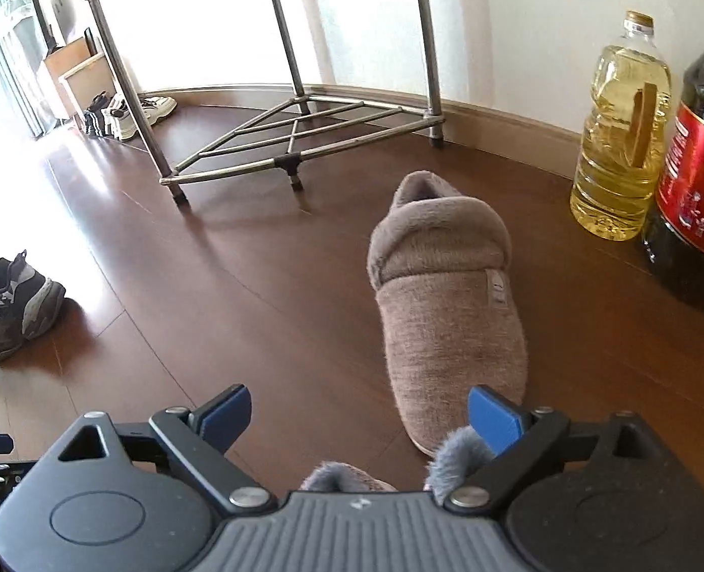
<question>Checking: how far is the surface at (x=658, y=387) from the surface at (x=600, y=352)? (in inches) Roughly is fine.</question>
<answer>3 inches</answer>
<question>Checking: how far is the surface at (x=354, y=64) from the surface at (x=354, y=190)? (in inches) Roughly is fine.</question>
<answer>13 inches</answer>
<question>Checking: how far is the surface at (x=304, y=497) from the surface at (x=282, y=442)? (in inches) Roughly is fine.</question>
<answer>11 inches</answer>
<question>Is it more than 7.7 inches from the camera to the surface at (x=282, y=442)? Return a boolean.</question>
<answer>True</answer>
